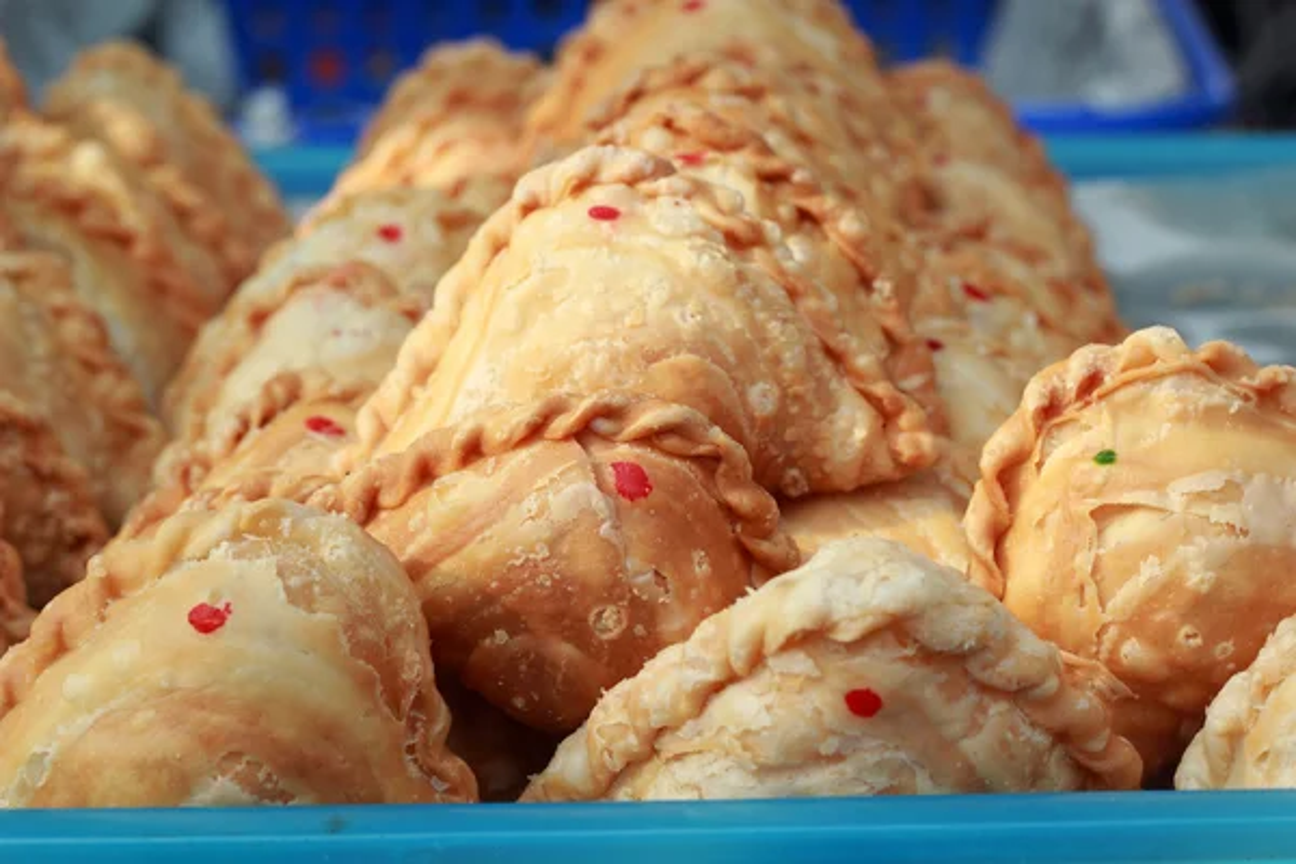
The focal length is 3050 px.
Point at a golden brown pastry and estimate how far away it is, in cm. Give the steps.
Pixel: (847, 698)
Edges: (558, 750), (1111, 681)
Size in pixels = √((1111 − 558)² + (750 − 681)²) = 557 px
Actual size ≈ 8.8 cm
Depth = focal length × actual size ÷ size in pixels = 3050 × 8.8 ÷ 557 = 48.2 cm
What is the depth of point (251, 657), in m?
0.475
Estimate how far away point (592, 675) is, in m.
0.520
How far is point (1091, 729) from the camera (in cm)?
48.9
